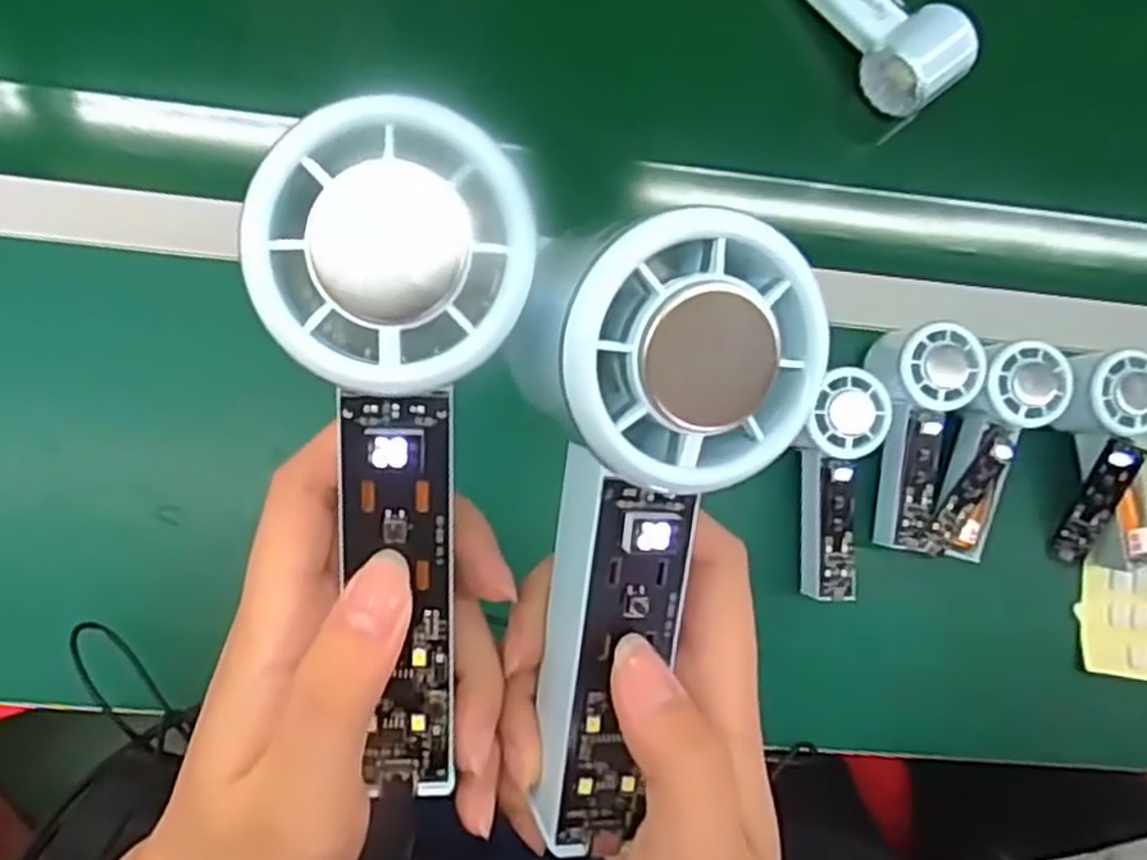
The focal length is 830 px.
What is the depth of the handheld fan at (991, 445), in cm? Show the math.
Edge pixels: (1046, 343), (949, 557)
Real span ≈ 15.9 cm
Apparent span = sqrt((1046 - 949)^2 + (557 - 343)^2) = 235 px
Distance from the camera = focal length * real span / apparent span = 830 * 15.9 / 235 = 56.2 cm
